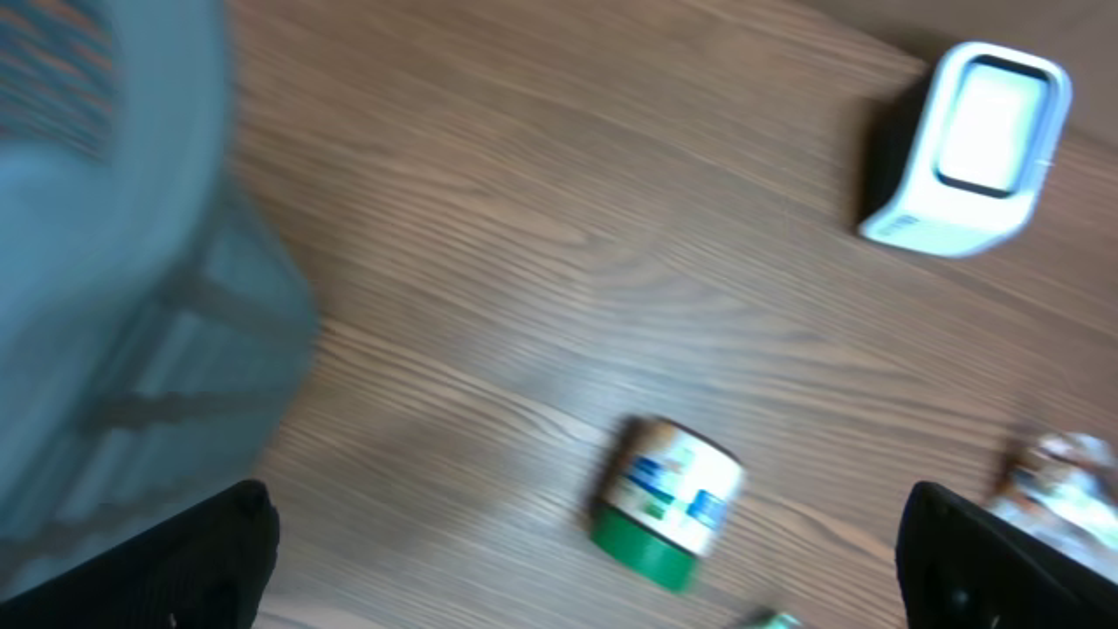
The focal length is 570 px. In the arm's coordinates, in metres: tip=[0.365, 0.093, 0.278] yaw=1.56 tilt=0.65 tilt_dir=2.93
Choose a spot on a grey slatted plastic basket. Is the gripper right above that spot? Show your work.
Grey slatted plastic basket: pixel (196, 315)
Going straight down, the gripper lands at: (496, 443)
Error right in the image ≈ -0.095 m
Error up in the image ≈ 0.045 m
Image right, in the arm's axes = (cos(yaw), sin(yaw)) = (cos(1.56), sin(1.56)) = (0.011, 1.000)
Image up, in the arm's axes = (-sin(yaw), cos(yaw)) = (-1.000, 0.011)
Move = error right × image right + error up × image up = -0.095 × (0.011, 1.000) + 0.045 × (-1.000, 0.011) = (-0.046, -0.095) m
Goal = tip + move = (0.365, 0.093) + (-0.046, -0.095) = (0.319, -0.002) m
Distance to move = √((-0.046)² + (-0.095)²) = 0.106 m
Lined up (within 0.02 m)? 0.106 ≥ 0.02, so no
